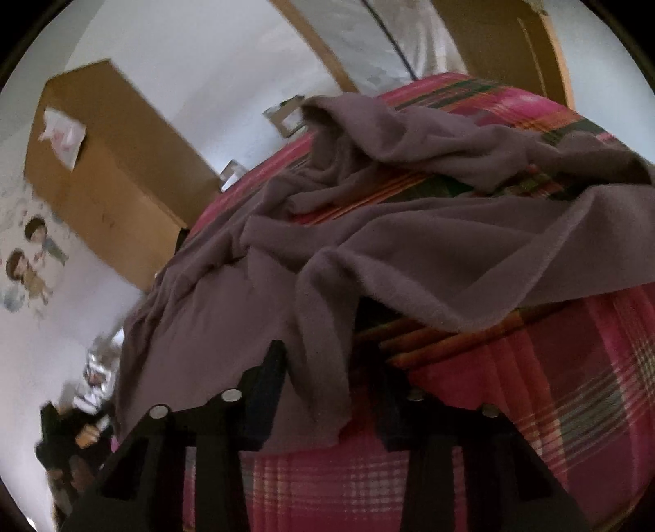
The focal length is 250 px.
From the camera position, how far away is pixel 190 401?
18.3 centimetres

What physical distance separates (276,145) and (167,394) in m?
1.47

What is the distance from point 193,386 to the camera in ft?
0.63

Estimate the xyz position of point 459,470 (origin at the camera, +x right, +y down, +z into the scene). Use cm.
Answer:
(5.3, 7.6, 7.0)

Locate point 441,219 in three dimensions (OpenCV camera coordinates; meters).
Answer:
(0.060, -0.032, 0.119)

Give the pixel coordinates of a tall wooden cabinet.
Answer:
(115,184)

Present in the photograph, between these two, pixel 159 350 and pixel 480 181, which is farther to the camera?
pixel 159 350

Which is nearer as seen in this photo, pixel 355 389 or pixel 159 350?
pixel 355 389

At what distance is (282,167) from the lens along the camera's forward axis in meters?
0.46

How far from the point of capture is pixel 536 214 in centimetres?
10.9

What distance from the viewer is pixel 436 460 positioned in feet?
0.16

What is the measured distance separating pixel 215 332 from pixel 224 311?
2.2cm

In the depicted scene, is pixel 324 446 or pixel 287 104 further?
pixel 287 104

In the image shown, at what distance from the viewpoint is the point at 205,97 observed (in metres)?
1.06

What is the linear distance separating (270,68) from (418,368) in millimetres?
1502

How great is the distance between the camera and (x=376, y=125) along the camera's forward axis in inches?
6.82

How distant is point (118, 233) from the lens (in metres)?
1.09

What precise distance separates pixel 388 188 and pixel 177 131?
165.4cm
